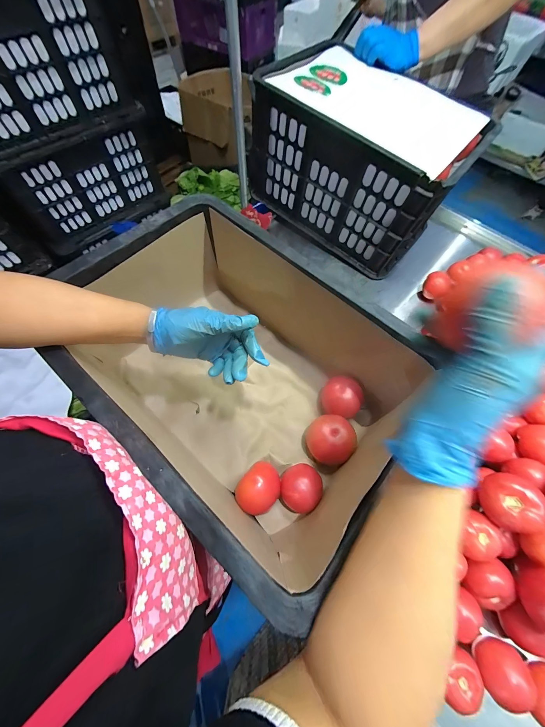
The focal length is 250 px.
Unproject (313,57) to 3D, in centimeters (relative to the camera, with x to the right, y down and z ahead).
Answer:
(10.4, -76.7, 62.9)

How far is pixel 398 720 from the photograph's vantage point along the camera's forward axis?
0.150 m

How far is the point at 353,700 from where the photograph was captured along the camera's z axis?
0.161 meters

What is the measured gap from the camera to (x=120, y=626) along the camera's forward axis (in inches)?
6.09

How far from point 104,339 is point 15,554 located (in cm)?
21.1

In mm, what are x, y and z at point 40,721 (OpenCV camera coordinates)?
(-107, 164, 115)

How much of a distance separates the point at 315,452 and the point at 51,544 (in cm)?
32.3

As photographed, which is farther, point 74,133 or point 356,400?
point 74,133

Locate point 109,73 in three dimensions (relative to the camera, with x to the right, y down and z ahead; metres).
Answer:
(-0.471, -0.838, 0.723)

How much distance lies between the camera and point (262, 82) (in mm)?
556

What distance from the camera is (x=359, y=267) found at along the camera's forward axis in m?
0.712

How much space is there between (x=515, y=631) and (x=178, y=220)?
835 mm

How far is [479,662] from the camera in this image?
36.4 centimetres

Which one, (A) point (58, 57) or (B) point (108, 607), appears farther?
(A) point (58, 57)

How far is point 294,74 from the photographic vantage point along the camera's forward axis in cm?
60.6

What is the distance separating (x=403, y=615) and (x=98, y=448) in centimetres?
26.1

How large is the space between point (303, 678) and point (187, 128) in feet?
7.588

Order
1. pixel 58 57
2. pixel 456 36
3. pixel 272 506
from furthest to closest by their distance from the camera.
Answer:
pixel 58 57 → pixel 456 36 → pixel 272 506

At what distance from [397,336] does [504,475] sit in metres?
0.315

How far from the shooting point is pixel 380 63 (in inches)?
24.24

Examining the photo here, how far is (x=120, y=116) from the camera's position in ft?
2.559

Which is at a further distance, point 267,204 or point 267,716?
point 267,204

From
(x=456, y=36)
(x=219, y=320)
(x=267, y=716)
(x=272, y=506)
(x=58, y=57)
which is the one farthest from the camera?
(x=58, y=57)
